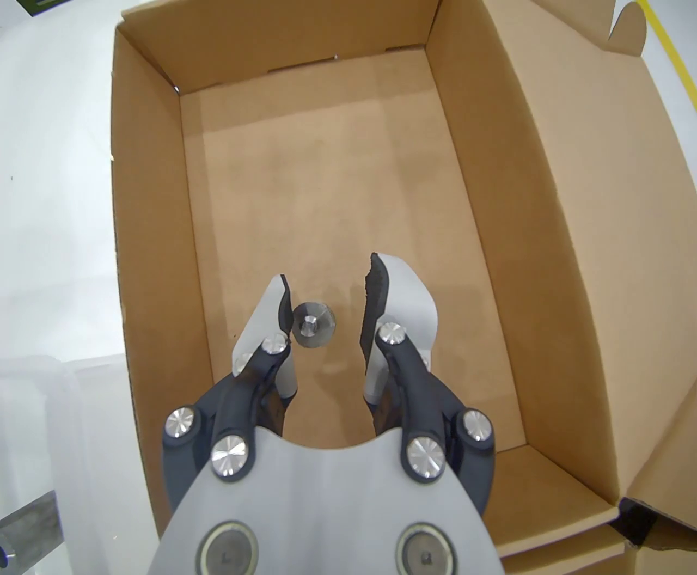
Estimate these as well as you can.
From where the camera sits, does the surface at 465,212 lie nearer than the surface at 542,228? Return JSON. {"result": false}
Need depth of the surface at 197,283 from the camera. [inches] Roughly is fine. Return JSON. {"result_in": 7}
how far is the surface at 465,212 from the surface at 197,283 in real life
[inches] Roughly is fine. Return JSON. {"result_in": 8}
